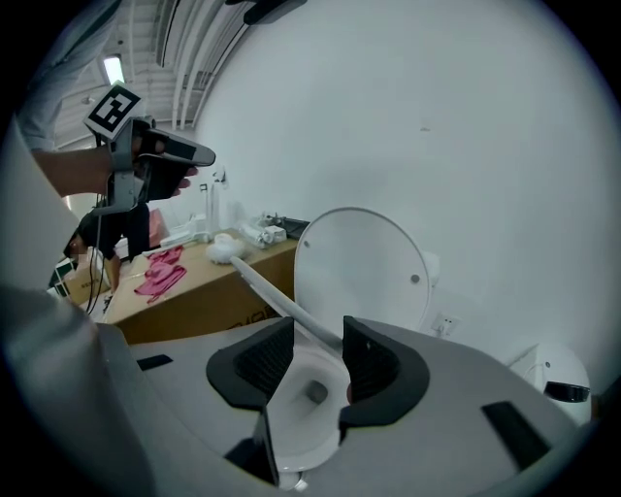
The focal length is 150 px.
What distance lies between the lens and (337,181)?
52.1cm

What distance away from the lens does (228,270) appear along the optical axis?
40.8 cm

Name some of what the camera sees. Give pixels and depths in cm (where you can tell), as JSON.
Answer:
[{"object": "cardboard box", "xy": [194, 306], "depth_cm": 32.1}, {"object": "toilet seat", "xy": [281, 303]}, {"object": "bowl", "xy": [309, 408]}, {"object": "round white lid", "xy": [364, 267], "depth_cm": 29.7}]

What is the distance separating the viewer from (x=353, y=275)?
1.050 ft

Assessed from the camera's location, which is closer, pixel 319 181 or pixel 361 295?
pixel 361 295

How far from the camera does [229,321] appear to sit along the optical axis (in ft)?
1.362

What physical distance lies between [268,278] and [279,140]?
69.3cm

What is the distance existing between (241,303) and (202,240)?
46.7 cm

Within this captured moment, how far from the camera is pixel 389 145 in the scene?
1.168 ft

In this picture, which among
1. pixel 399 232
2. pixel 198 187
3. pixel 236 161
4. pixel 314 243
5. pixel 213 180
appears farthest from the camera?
pixel 198 187

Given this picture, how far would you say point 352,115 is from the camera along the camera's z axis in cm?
39.2

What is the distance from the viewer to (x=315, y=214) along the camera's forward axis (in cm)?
64.4

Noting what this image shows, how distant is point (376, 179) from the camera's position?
16.48 inches

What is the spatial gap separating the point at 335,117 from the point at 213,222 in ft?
3.724

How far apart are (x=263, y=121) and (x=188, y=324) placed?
3.505ft

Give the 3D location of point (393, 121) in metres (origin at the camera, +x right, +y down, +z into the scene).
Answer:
(0.237, -0.368, 0.320)

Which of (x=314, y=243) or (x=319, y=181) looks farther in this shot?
(x=319, y=181)

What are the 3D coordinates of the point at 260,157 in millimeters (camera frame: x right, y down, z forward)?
(-333, -566, 819)
